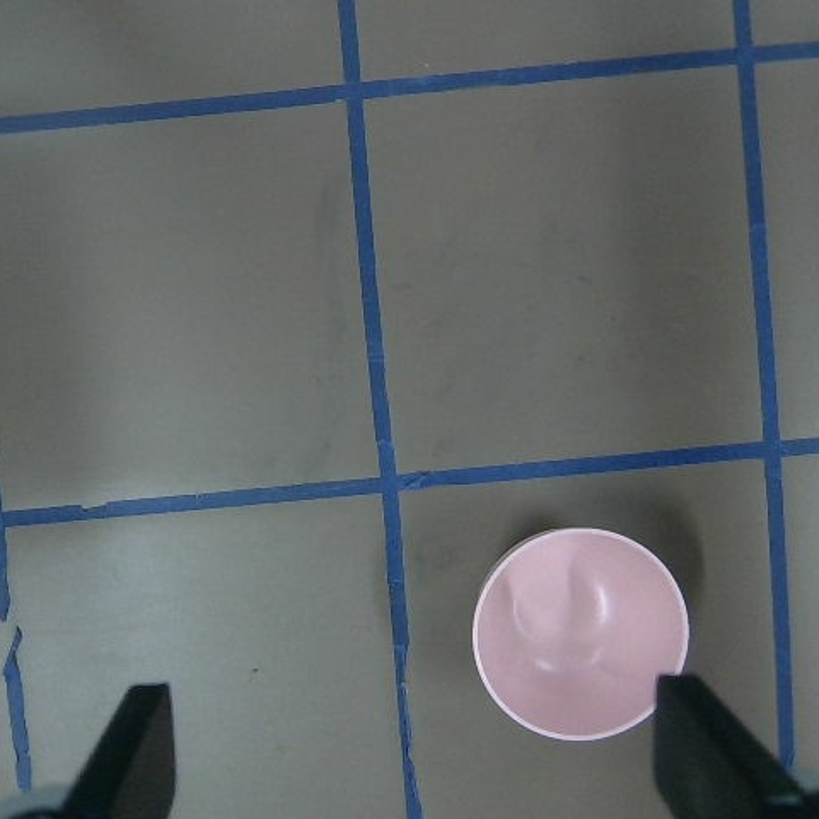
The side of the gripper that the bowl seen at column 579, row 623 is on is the right.
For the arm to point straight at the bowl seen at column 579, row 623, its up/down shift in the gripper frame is 11 cm down.
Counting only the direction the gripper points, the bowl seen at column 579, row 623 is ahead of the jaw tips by 32 cm.
